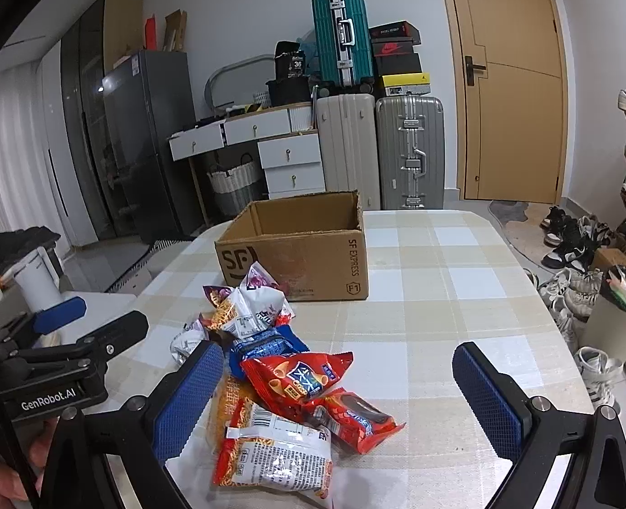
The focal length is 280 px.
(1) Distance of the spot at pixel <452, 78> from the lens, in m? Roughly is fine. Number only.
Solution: 1.44
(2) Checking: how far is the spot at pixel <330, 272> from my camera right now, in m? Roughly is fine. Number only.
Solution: 0.35
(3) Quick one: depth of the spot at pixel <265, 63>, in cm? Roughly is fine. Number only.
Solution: 159
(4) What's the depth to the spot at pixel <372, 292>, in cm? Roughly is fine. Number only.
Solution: 37
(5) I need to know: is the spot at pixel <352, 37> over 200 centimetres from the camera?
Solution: No.
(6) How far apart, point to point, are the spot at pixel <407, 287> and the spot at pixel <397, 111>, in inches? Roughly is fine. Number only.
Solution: 46
